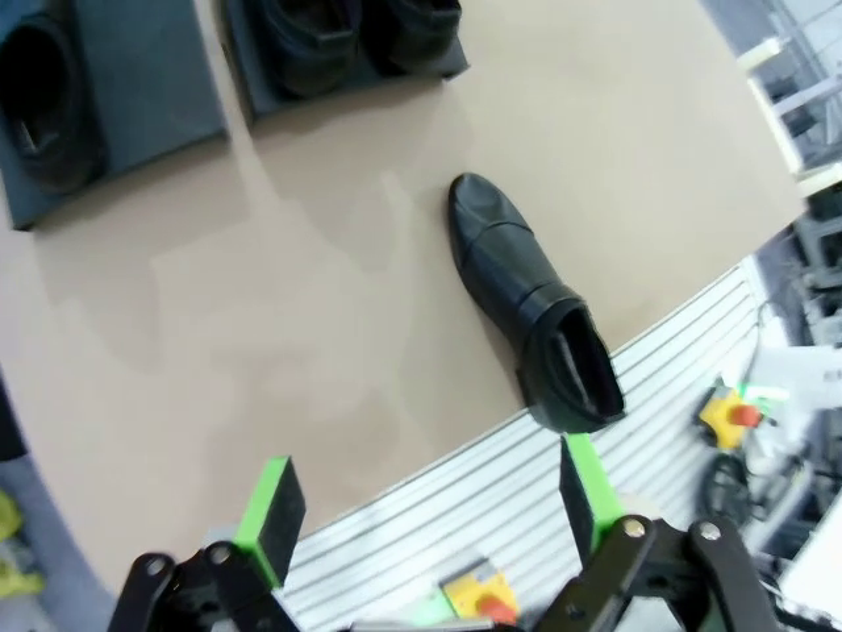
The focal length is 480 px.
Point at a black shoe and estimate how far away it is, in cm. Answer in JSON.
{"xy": [569, 381], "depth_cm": 40.4}
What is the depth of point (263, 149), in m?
0.422
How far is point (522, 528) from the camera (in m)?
0.608
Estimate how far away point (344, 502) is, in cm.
41.3
